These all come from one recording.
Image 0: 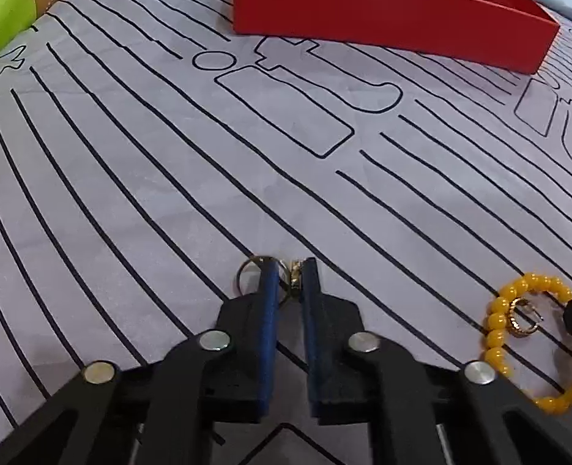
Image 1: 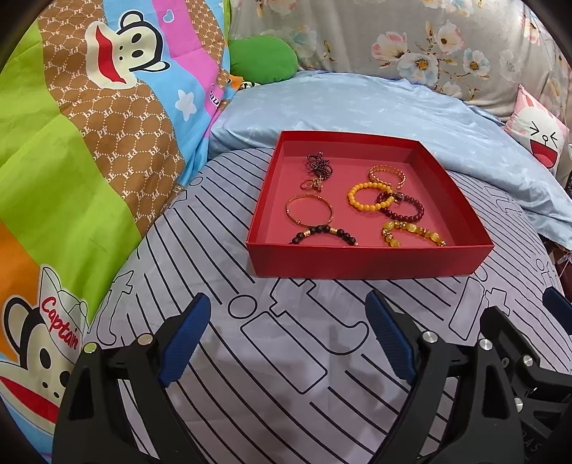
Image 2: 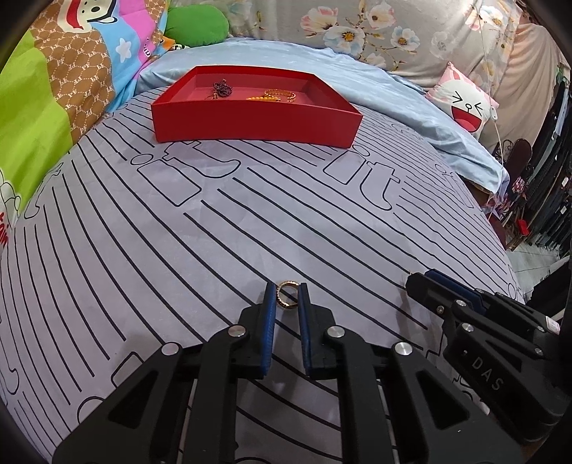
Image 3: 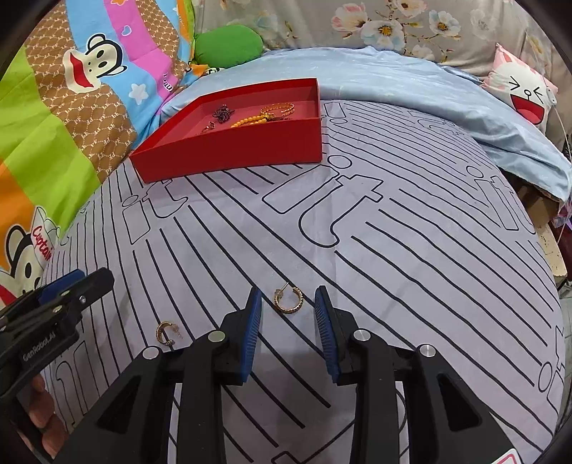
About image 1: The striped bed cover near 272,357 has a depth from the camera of 6.0 inches.
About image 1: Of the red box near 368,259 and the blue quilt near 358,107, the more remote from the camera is the blue quilt.
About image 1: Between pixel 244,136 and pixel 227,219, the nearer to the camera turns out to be pixel 227,219.
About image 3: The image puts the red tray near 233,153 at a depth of 8.5 inches.
